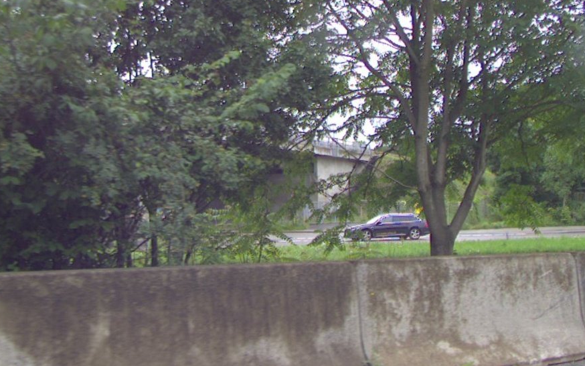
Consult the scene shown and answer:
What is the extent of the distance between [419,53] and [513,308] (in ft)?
17.8

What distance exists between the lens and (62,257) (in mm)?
6876

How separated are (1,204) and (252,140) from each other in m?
4.09

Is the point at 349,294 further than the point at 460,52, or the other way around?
the point at 460,52

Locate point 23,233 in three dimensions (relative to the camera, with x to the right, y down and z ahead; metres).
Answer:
(-2.57, 0.46, 5.96)

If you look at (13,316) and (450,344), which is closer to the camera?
(13,316)

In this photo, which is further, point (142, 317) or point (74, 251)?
point (74, 251)

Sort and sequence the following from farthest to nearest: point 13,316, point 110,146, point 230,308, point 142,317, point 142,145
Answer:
point 142,145, point 110,146, point 230,308, point 142,317, point 13,316

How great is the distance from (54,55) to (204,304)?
2189 millimetres

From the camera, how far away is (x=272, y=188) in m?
13.8

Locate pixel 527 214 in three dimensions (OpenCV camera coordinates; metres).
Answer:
(4.81, 0.66, 14.87)

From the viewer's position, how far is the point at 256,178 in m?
11.3

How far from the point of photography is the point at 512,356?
634cm

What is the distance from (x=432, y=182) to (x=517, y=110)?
1.97 m

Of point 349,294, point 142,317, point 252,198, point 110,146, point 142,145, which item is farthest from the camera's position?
point 252,198

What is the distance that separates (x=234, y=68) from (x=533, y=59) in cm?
473

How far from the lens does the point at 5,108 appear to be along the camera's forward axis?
197 inches

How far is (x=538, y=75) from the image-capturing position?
10576mm

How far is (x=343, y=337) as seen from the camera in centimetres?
528

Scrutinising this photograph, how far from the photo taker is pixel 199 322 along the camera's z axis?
14.7 feet

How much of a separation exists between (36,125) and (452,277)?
3988mm

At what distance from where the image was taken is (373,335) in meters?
5.47

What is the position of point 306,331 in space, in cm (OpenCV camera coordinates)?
(9, 109, 509)
